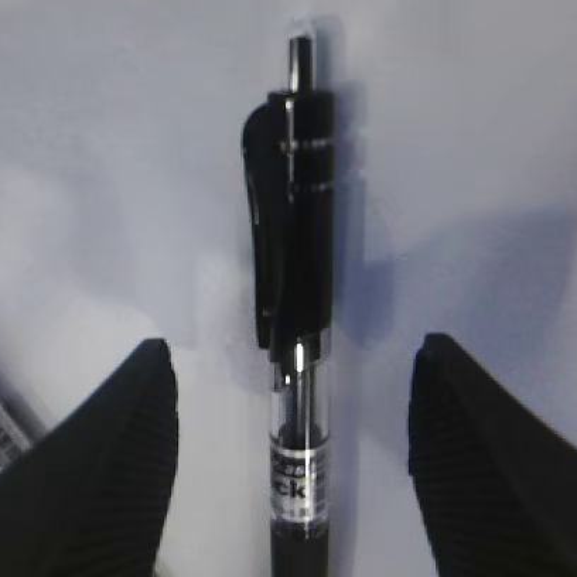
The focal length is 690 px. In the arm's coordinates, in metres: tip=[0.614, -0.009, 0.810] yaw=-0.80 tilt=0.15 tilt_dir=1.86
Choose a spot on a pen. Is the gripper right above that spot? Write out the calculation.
Pen: pixel (297, 321)
Spot straight below the gripper: (293, 343)
Gap right in the image ≈ 0.001 m
Gap up in the image ≈ 0.004 m
Image right, in the arm's axes = (cos(yaw), sin(yaw)) = (cos(-0.80), sin(-0.80)) = (0.697, -0.717)
Image up, in the arm's axes = (-sin(yaw), cos(yaw)) = (0.717, 0.697)
Move = gap right * image right + gap up * image up = 0.001 * (0.697, -0.717) + 0.004 * (0.717, 0.697) = (0.004, 0.002) m
Goal = tip + move = (0.614, -0.009) + (0.004, 0.002) = (0.618, -0.007) m
Length of the move = sqrt(0.004^2 + 0.002^2) = 0.004 m
Lined up (within 0.02 m)? 0.004 < 0.02, so yes
